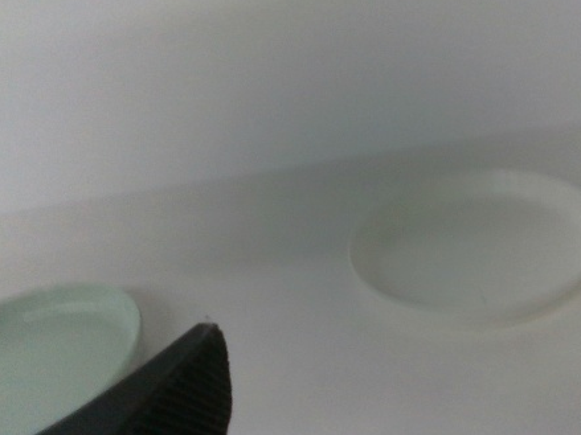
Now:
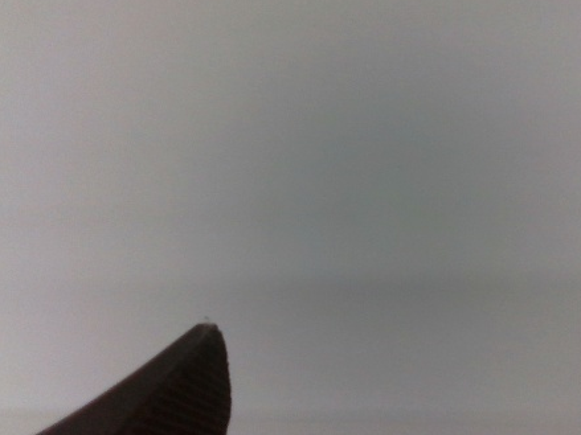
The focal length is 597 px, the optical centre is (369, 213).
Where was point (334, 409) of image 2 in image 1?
[271, 151]
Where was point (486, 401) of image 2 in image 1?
[420, 113]
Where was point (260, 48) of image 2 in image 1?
out of view
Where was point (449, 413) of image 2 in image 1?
[386, 133]
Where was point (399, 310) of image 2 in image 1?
[315, 24]
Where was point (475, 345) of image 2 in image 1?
[400, 51]
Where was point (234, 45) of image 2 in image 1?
out of view
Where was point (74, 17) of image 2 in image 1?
out of view
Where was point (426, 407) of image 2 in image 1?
[363, 132]
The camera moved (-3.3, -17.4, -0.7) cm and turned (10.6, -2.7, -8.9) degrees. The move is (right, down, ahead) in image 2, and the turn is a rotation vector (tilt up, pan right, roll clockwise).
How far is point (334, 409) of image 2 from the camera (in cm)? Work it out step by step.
Match in image 1: (271, 151)
Lens distortion: small
Without the rotation = (271, 151) rotated by (-10.6, 2.7, 8.9) degrees = (302, 249)
Disparity in y = 249 - 409 = -160 px
Pixels from centre = 249 - 213 = 36 px
Depth = (focal length * move down - pixels from centre * move ahead) / disparity = (597 * (-17.4) - 36 * (-0.7)) / (-160) = (-10387.8 - (-25.2)) / (-160) = -10362.6 / (-160) = 64.8 cm
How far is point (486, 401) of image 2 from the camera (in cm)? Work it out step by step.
Match in image 1: (420, 113)
Lens distortion: small
Without the rotation = (420, 113) rotated by (-10.6, 2.7, 8.9) degrees = (454, 235)
Disparity in y = 235 - 401 = -166 px
Pixels from centre = 235 - 213 = 22 px
Depth = (focal length * move down - pixels from centre * move ahead) / disparity = (597 * (-17.4) - 22 * (-0.7)) / (-166) = (-10387.8 - (-15.4)) / (-166) = -10372.4 / (-166) = 62.5 cm
